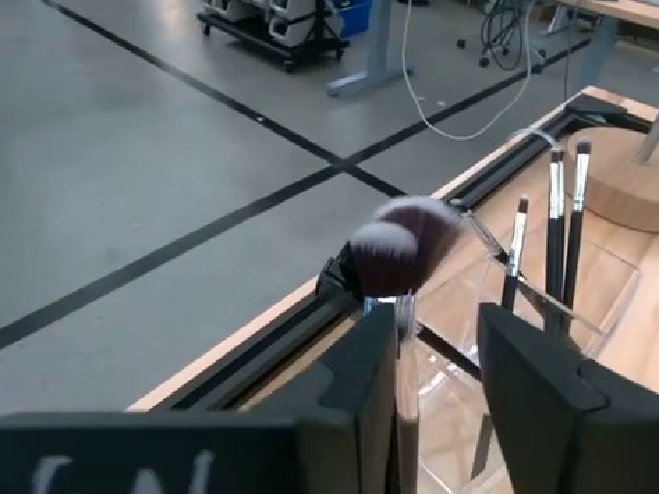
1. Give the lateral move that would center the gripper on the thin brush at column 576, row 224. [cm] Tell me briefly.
Just about 8.4 cm right.
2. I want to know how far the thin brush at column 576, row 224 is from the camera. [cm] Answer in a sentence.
It's about 23.9 cm away.
